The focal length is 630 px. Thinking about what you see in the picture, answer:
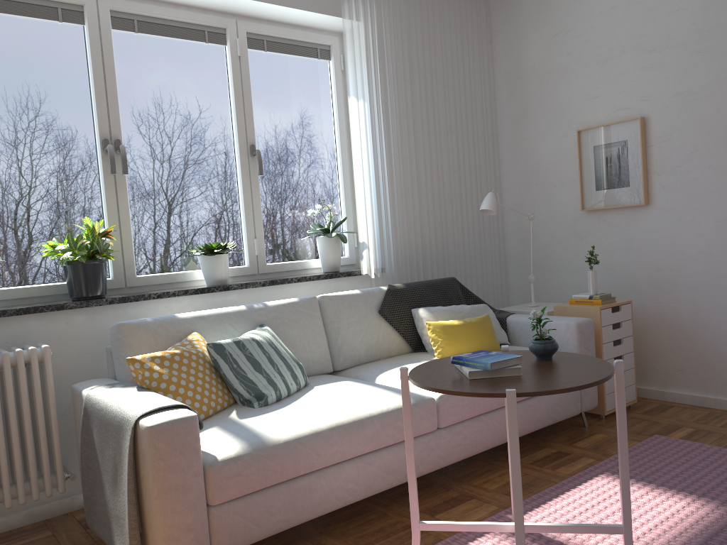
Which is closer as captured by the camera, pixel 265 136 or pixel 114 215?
pixel 114 215

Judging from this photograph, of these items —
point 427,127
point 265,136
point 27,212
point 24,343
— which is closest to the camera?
point 24,343

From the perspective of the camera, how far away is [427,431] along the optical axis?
2629 millimetres

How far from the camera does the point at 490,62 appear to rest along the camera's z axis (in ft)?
15.0

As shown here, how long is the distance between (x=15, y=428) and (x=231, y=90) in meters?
2.09

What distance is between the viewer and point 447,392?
1.74m

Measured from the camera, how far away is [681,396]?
3748 mm

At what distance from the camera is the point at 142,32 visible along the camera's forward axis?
129 inches

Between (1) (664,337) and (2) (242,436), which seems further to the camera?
(1) (664,337)

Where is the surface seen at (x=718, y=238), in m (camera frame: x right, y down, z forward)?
(1.98, -0.25, 3.51)

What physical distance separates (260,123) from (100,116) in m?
0.92

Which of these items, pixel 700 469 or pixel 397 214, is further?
pixel 397 214

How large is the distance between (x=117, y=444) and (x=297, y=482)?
0.63 metres

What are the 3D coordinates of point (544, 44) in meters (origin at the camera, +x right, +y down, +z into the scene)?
(1.22, -1.62, 4.26)

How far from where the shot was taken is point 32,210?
9.73 ft

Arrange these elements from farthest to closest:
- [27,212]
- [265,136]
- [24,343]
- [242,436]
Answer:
1. [265,136]
2. [27,212]
3. [24,343]
4. [242,436]

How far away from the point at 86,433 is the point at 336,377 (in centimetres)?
114

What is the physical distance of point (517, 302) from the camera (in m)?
4.65

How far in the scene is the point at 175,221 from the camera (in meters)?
3.40

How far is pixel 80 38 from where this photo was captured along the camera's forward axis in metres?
3.10

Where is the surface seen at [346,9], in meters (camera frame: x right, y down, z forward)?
(-0.10, -1.61, 3.69)

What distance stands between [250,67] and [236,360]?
1911 mm

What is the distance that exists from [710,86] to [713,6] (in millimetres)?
423
